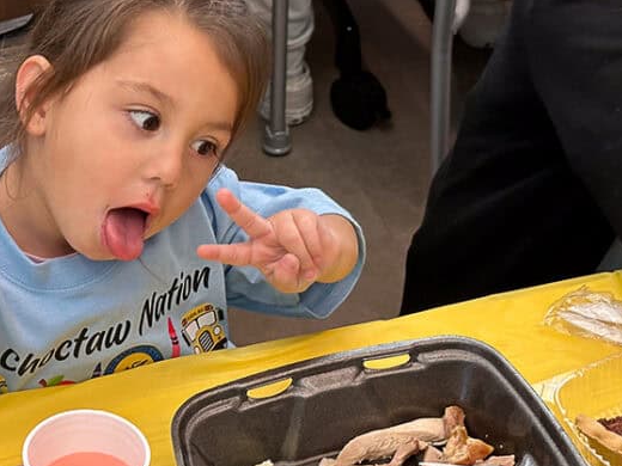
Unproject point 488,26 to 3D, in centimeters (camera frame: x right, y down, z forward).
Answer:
(49, -57, 298)

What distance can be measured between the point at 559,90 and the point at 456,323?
11.3 inches

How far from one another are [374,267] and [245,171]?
0.43 meters

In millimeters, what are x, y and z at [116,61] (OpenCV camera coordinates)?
(-160, -141, 875)

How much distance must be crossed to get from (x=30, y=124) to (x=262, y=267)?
0.77ft

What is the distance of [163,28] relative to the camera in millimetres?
886

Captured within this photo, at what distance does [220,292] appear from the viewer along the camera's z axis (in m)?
1.09

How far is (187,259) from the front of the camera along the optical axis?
105cm

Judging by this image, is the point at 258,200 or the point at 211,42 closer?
the point at 211,42

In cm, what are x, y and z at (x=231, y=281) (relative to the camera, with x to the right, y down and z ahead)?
(-8, 5, 111)

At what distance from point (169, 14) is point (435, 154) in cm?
151

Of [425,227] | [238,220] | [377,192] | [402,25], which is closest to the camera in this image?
[238,220]

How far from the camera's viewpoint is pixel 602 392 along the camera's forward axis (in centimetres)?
97

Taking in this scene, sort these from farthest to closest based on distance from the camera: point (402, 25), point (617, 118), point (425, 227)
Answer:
point (402, 25), point (425, 227), point (617, 118)

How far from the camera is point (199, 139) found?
2.89 ft

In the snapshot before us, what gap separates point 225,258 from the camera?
0.84 m

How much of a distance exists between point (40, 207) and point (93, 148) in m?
0.11

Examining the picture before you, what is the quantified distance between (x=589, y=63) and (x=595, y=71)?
0.4 inches

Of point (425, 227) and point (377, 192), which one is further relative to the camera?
point (377, 192)

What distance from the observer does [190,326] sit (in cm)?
106

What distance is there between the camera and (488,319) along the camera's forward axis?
1032mm

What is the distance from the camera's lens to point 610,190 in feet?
3.56

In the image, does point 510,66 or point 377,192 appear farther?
point 377,192
